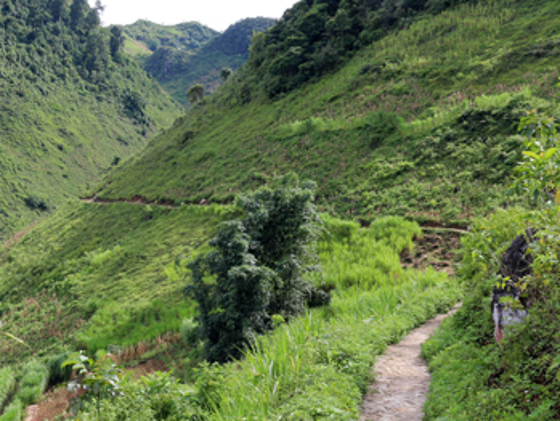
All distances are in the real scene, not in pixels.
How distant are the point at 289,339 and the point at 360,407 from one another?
1.68 m

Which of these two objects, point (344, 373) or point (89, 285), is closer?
point (344, 373)

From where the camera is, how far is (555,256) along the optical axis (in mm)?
4855

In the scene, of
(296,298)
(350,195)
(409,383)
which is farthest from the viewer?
(350,195)

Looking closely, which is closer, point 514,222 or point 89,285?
point 514,222

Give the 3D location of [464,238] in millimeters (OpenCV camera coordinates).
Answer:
(2641, 380, 8959)

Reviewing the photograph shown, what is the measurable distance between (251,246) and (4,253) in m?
34.5

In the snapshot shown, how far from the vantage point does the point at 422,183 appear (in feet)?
70.9

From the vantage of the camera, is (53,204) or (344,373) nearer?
(344,373)

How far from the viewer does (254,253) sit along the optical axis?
12.8 meters

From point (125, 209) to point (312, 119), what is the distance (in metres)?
12.6

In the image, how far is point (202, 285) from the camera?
12.5 m

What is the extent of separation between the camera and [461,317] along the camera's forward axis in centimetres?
906

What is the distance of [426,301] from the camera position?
12292mm

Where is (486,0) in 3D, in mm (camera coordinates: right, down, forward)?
(12552, -13199, 36683)

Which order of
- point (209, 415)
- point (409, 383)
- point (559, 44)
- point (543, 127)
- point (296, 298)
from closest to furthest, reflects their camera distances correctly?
point (543, 127) → point (209, 415) → point (409, 383) → point (296, 298) → point (559, 44)

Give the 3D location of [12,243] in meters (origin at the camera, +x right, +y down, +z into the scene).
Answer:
(-22.96, 2.94, 43.82)

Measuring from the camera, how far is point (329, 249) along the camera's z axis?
686 inches

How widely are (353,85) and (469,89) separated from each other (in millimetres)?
7726

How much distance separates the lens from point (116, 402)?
714 cm

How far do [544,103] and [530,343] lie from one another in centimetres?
1784

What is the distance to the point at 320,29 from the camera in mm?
43354

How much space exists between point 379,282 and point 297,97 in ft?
80.6
